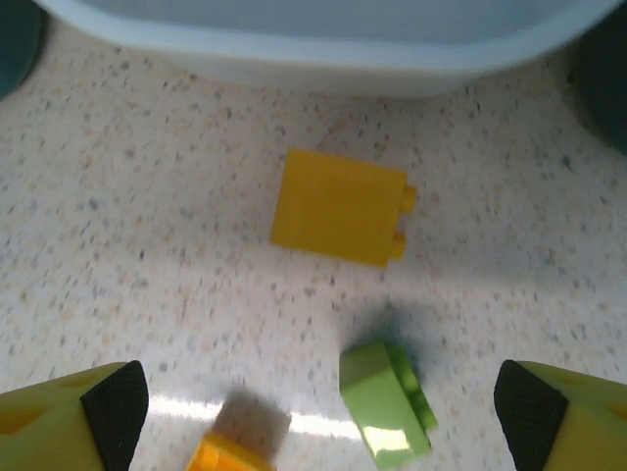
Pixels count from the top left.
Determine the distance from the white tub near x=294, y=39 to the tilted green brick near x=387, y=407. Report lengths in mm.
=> 110 mm
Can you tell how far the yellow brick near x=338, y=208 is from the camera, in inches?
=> 4.8 in
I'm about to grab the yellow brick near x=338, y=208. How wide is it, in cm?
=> 3.8 cm
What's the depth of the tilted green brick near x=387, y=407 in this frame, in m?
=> 0.124 m
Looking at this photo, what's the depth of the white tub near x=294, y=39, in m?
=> 0.085 m
